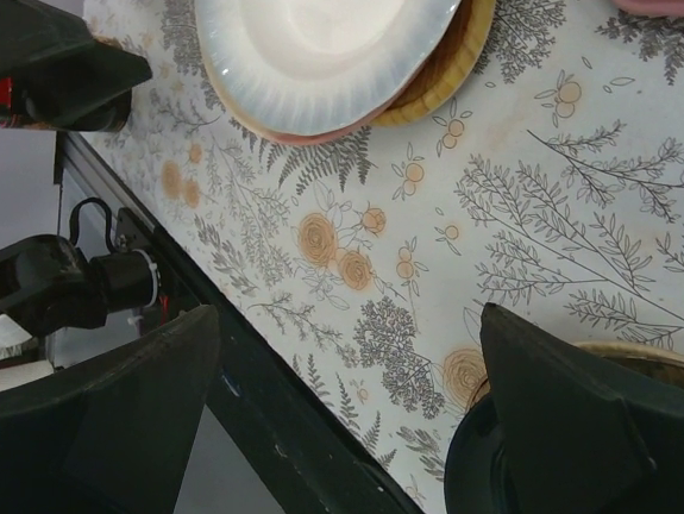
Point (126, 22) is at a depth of 19.5 inches.
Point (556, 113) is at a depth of 8.7 inches.
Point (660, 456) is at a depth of 2.4 inches.
